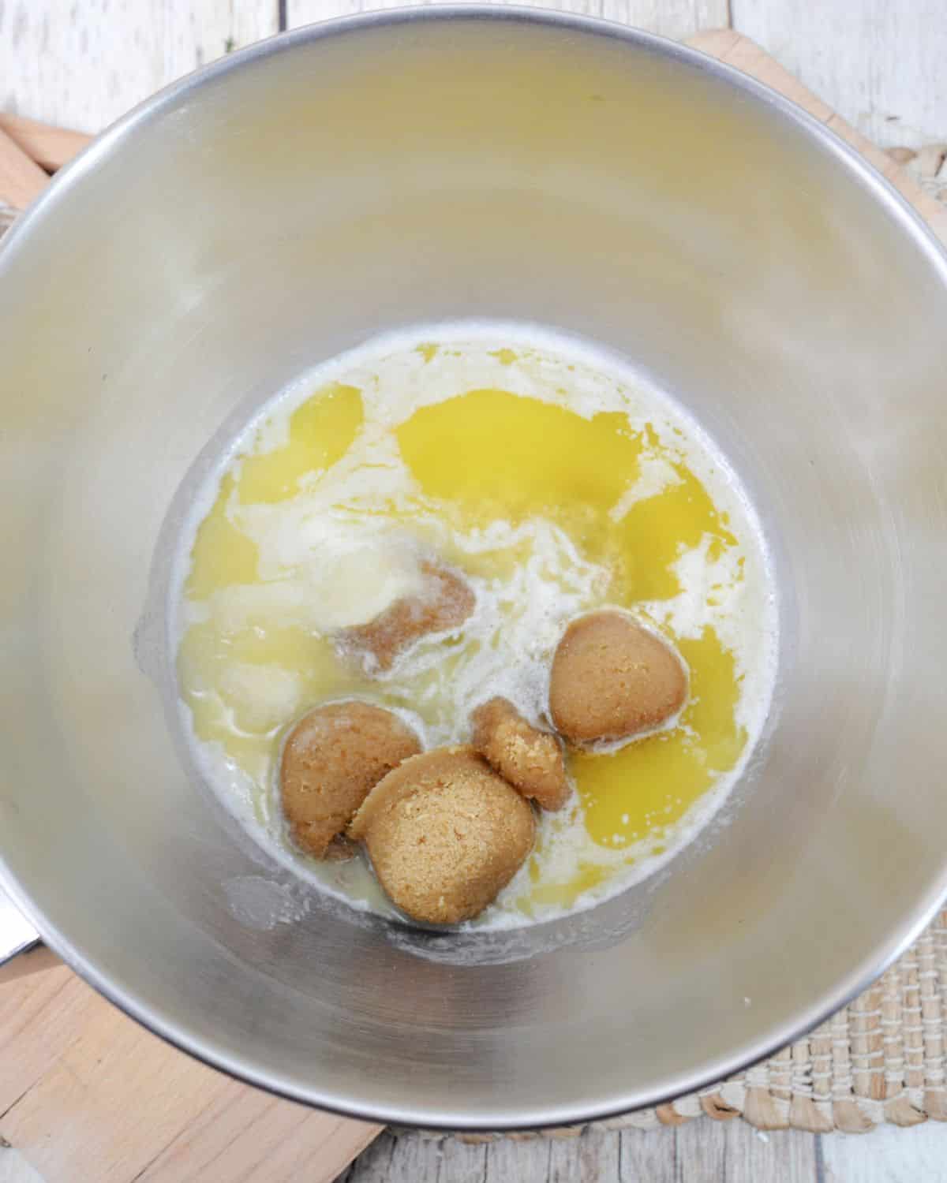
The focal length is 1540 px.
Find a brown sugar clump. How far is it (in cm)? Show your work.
Position in the image: (444, 834)
Endpoints: (397, 903), (492, 770)
Apparent size = √((492 - 397)² + (903 - 770)²) = 163 px
Actual size ≈ 4.0 cm
Depth = focal length × actual size / apparent size = 1540 × 4.0 / 163 = 37.8 cm
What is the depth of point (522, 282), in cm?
42.4
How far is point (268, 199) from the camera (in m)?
0.381
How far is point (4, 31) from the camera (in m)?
0.434
